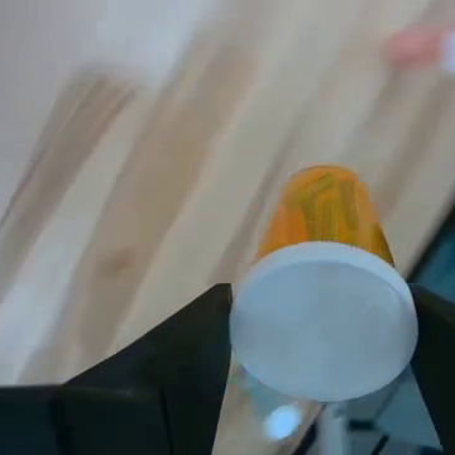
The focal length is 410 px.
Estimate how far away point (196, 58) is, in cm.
23.5
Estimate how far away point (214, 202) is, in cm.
27.7
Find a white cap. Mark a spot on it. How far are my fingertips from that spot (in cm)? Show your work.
Where the fingertips would meet: at (319, 302), depth ≈ 11.0 cm
White cap: at (324, 326), depth ≈ 9.1 cm
Forward = object depth - fingertip depth = 9.1 - 11.0 = -1.9 cm
Right of the fingertips ≈ -0.1 cm
Down from the fingertips ≈ 0.2 cm
Straight-line distance = sqrt(forward^2 + right^2 + down^2) = sqrt((-1.9)^2 + (-0.1)^2 + 0.2^2) = 1.9 cm
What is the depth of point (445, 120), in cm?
34.6
